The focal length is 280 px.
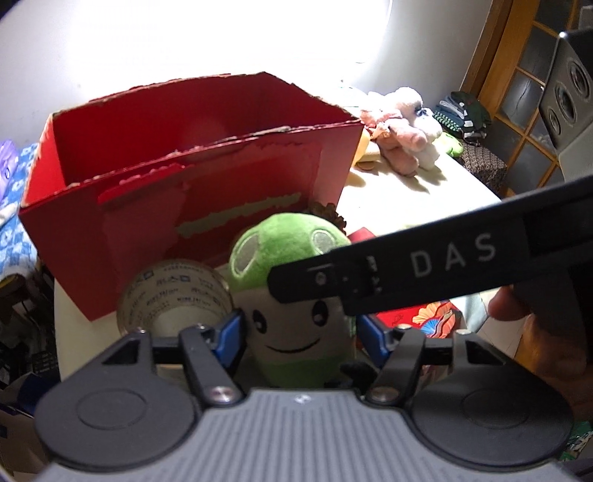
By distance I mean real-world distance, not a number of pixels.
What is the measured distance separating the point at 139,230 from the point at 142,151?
0.653 ft

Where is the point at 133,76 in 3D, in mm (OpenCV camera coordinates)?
(-454, -455, 521)

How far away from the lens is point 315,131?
230 mm

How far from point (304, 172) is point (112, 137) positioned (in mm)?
253

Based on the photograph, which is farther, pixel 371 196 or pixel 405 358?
pixel 371 196

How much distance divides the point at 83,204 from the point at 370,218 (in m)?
0.357

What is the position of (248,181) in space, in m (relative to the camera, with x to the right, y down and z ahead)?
(-0.048, -0.056, 0.226)

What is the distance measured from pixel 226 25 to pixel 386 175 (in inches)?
27.87

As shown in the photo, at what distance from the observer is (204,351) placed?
8.1cm

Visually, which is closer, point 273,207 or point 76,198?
point 76,198

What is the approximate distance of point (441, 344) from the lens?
90 mm

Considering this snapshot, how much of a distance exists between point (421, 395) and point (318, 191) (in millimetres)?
259

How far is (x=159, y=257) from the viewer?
21.7 cm

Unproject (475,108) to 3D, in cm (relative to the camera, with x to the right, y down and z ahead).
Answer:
(117.0, -95.5, 144.3)

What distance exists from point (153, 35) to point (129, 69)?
0.112m

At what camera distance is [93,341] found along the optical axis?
0.629ft

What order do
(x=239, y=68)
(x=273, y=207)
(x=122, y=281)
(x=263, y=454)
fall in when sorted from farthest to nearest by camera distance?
(x=239, y=68), (x=273, y=207), (x=122, y=281), (x=263, y=454)

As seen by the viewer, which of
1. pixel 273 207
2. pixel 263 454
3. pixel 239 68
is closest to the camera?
pixel 263 454

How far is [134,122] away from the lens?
11.04 inches

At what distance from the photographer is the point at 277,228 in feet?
0.503

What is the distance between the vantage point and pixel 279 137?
0.211m

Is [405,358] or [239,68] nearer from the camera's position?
[405,358]

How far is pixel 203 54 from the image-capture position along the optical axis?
0.595 meters
